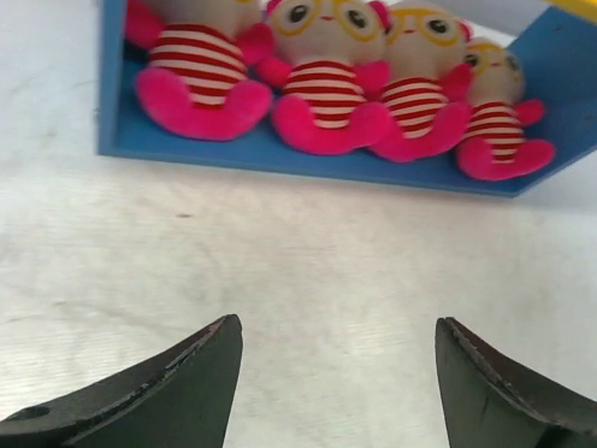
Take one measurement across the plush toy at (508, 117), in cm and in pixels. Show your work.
Actual size ≈ 15.1 cm
Endpoints: (502, 178), (515, 58)
Apparent size = √((515 − 502)² + (178 − 58)²) = 121 px
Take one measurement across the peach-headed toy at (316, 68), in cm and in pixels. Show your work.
Actual size ≈ 12.6 cm
Endpoints: (256, 70), (386, 67)
Apparent size = √((386 − 256)² + (70 − 67)²) = 130 px
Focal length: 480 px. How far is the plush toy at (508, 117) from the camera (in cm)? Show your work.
Distance from the camera = focal length × actual size / apparent size = 480 × 15.1 / 121 = 59.9 cm
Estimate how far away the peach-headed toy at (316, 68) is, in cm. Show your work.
Distance from the camera = focal length × actual size / apparent size = 480 × 12.6 / 130 = 46.5 cm
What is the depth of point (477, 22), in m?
0.790
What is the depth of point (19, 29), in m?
0.402
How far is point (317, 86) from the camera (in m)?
0.446
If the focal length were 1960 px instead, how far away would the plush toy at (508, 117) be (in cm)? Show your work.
Distance from the camera = focal length × actual size / apparent size = 1960 × 15.1 / 121 = 244.6 cm
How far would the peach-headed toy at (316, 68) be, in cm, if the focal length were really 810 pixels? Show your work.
Distance from the camera = focal length × actual size / apparent size = 810 × 12.6 / 130 = 78.5 cm
